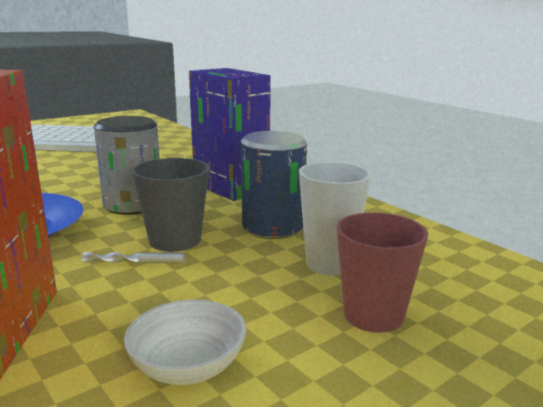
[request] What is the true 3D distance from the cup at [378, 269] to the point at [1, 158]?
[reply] 28.4 cm
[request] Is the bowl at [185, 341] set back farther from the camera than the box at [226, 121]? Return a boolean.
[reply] False
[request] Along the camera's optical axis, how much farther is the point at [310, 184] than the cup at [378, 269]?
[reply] 8.8 cm
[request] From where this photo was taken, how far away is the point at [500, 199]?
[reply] 271.9 cm
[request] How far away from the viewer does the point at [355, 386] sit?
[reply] 36.9 cm
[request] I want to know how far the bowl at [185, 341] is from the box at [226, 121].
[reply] 34.1 cm
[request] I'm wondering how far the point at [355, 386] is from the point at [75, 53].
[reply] 135.8 cm
